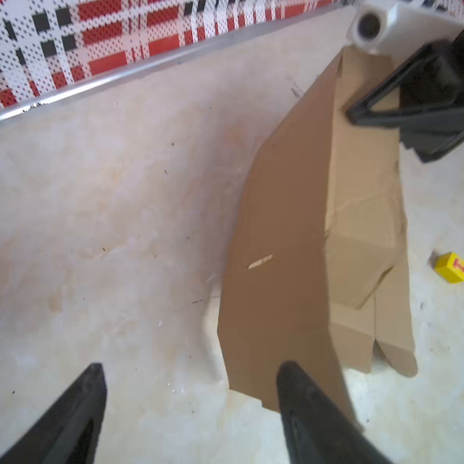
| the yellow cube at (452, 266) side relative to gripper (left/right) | Right. |
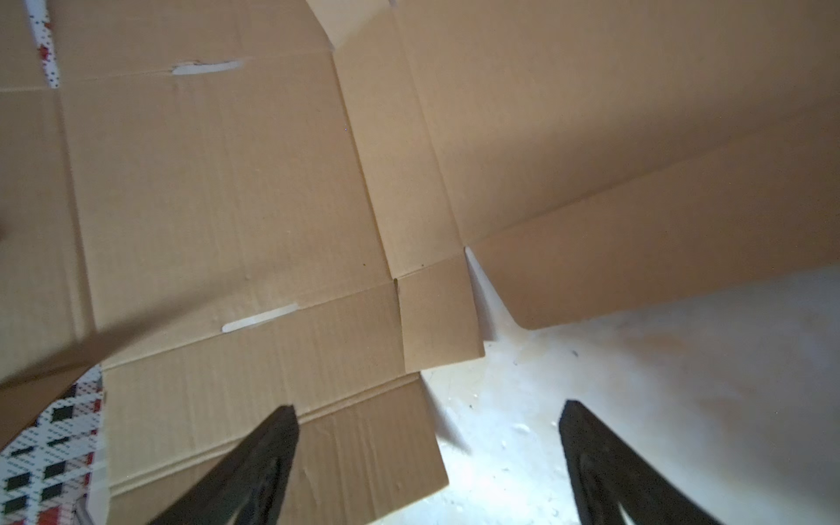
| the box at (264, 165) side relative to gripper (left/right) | Left. |
